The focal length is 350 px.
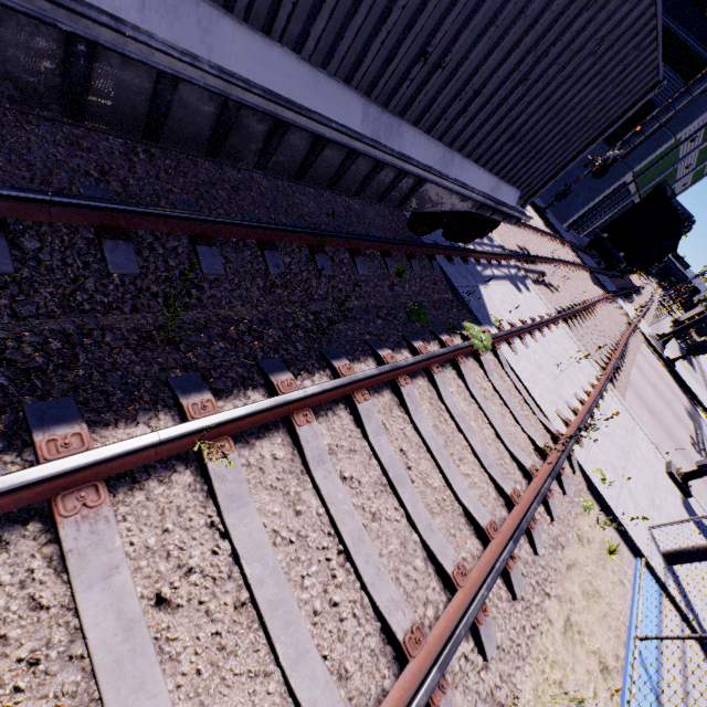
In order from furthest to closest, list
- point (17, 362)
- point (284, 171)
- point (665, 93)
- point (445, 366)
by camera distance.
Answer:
1. point (665, 93)
2. point (445, 366)
3. point (284, 171)
4. point (17, 362)

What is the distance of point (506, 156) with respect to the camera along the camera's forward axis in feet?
17.7

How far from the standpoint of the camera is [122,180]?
329cm

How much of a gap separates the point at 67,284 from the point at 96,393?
0.92 metres

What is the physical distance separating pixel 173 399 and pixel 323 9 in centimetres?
293

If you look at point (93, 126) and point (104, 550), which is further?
point (93, 126)

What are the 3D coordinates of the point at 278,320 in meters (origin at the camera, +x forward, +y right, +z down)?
(3.70, -0.78, -0.34)

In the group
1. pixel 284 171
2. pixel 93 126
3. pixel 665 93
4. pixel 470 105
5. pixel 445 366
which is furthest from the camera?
pixel 665 93

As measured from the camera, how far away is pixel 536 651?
341cm

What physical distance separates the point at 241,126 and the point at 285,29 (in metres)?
0.71

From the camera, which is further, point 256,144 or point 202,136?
point 256,144

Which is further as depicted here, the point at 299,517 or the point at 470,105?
the point at 470,105

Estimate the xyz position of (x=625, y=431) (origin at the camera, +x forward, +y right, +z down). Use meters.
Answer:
(8.46, 6.52, 1.86)

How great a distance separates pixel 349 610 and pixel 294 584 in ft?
1.50

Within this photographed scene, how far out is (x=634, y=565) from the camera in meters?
5.49

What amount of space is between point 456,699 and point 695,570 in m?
6.83

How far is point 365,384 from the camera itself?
11.9ft

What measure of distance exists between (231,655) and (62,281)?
2.69 meters

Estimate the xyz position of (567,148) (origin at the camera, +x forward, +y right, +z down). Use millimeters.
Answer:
(6211, 3756, -3600)

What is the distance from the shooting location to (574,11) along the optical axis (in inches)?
144

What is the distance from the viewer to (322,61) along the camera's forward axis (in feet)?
9.21

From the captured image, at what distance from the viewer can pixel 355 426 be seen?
344cm

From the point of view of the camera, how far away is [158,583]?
1955 mm
